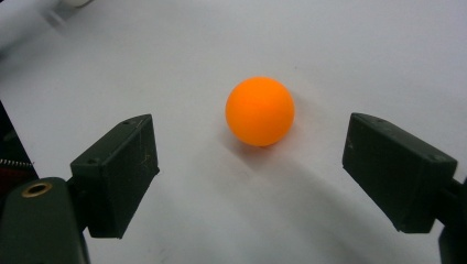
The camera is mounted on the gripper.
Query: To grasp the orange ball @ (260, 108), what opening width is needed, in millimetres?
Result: Somewhere near 37 millimetres.
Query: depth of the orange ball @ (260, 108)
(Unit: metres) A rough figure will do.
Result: Roughly 0.13 metres.
